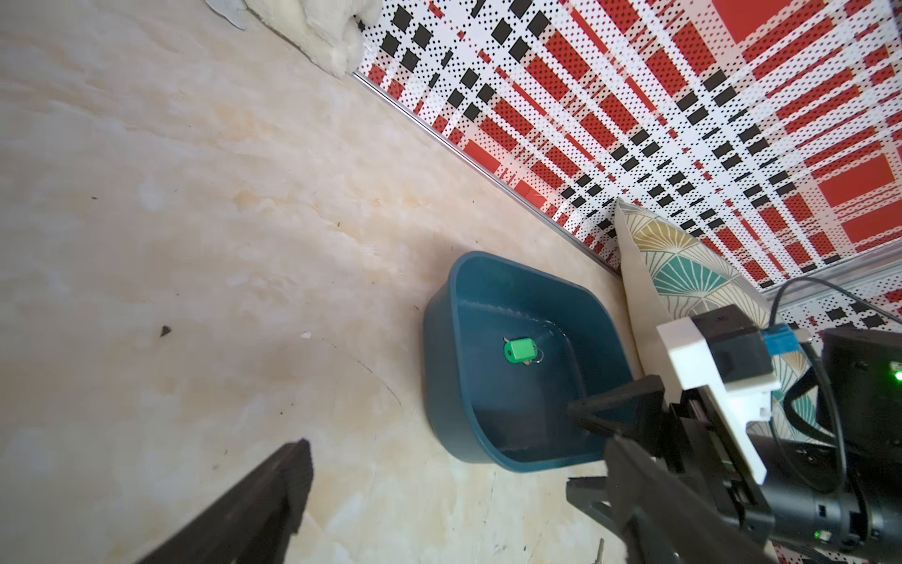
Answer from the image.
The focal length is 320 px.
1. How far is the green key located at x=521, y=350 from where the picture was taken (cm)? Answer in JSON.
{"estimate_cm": 34.7}
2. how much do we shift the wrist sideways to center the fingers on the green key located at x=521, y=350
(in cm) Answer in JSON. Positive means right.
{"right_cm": 7.3}
